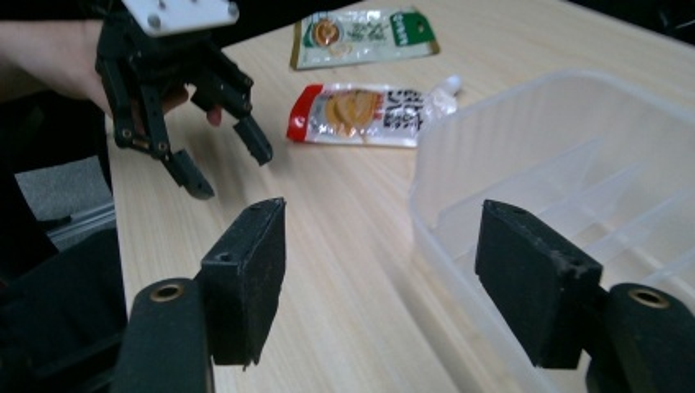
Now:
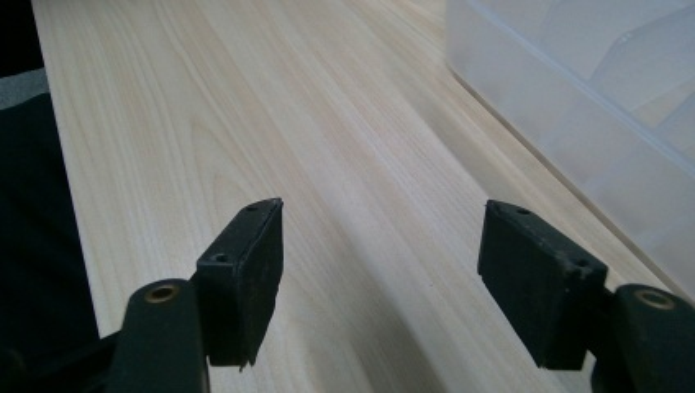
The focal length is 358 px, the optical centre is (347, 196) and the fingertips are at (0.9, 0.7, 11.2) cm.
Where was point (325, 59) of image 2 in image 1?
[326, 233]
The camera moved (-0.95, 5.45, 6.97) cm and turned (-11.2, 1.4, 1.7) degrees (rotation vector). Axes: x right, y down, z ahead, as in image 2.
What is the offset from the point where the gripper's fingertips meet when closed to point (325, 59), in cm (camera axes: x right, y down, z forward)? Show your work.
Same point in image 1: (326, 233)
Lens distortion: small
With the camera's turn undone = (326, 233) rotated by (11.2, -1.4, -1.7) degrees = (317, 164)
Disparity in y = 164 − 59 = 105 px
Pixels from centre = 164 − 196 = -32 px
Depth = (focal length × move down − pixels from centre × move ahead) / disparity = (358 × 5.45 − (-32) × 6.97) / 105 = (1951.1 − (-223.04)) / 105 = 2174.14 / 105 = 20.7 cm
Right of the camera = (x − centre x) × depth / focal length = (325 − 347) × 20.7 / 358 = -1.3 cm
Down from the camera = (y − centre y) × depth / focal length = (59 − 196) × 20.7 / 358 = -7.9 cm
From the fingertips = (right, down, depth) − fingertips = (-1.3, -7.9, 20.7) − (0.9, 0.7, 11.2) = (-2.2, -8.6, 9.5) cm
Would closing now pinch that exact spot? no
